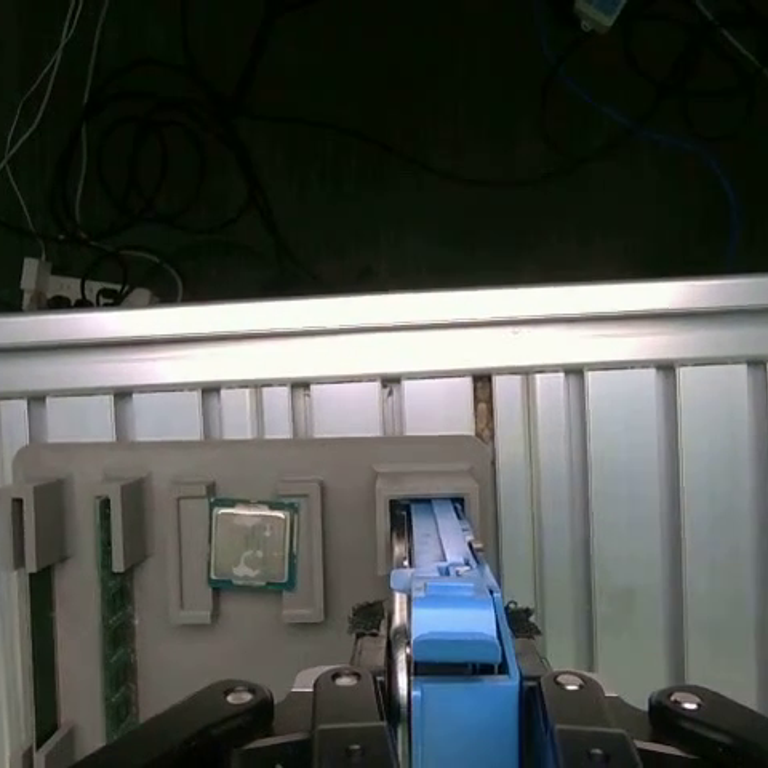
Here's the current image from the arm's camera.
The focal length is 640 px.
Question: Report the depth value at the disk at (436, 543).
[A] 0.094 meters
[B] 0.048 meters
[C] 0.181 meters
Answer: C

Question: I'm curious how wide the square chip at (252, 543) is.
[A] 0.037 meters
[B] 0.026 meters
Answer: A

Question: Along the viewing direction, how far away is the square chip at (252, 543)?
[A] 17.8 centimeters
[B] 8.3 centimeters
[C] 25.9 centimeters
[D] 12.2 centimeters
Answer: C

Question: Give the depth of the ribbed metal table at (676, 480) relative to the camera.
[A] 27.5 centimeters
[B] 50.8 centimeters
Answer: A

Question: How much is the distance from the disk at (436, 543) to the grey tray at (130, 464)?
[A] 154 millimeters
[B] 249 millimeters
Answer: A

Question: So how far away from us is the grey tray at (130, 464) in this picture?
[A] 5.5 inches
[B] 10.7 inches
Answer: B

